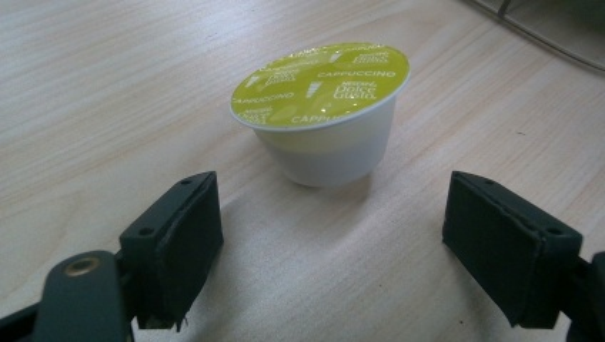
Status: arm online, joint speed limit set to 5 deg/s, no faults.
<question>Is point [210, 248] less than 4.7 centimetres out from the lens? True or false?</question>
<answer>false</answer>
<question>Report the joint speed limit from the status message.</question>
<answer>5 deg/s</answer>
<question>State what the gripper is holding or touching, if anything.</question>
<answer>Nothing; its fingers are open.</answer>
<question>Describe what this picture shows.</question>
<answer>A cappuccino capsule with a yellow-green lid sits on a light wood-grain surface, with two dark gripper fingers in front of it.</answer>
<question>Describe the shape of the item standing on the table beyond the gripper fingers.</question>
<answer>It is a round cup that tapers towards its base, with a flat circular top and a thin rim.</answer>
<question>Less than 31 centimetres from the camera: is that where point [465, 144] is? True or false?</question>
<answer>true</answer>
